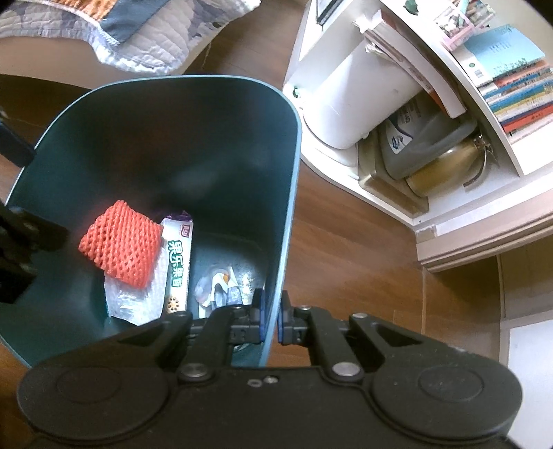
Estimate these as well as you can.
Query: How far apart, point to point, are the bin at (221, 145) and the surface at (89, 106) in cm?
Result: 11.4
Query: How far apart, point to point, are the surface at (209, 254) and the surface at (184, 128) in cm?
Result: 16.5
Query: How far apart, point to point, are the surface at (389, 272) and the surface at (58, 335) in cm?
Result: 65.6
